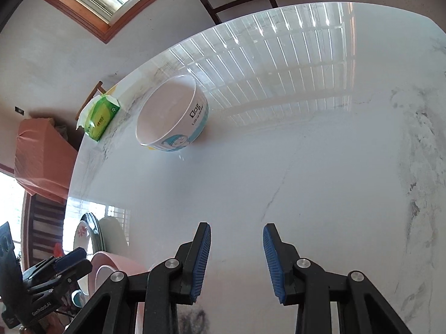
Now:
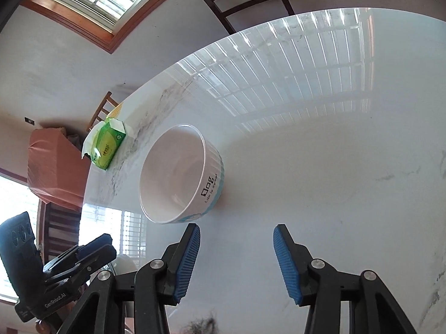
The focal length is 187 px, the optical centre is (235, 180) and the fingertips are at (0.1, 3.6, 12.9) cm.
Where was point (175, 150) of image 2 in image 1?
[169, 98]
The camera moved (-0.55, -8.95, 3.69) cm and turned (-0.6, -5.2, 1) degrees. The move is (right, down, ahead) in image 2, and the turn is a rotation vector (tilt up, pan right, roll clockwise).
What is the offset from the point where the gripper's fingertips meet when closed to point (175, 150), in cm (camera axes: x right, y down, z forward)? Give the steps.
Match in image 1: (169, 98)
Lens distortion: too large to triangulate
Depth ≈ 22.8 cm
Right of the camera ≈ -7.8 cm
Down from the camera ≈ -4.0 cm
Offset = (right, down, depth) - fingertips = (-7.8, -4.0, 22.8) - (0.1, 3.6, 12.9) = (-7.9, -7.6, 9.9) cm
Between the fingers? no
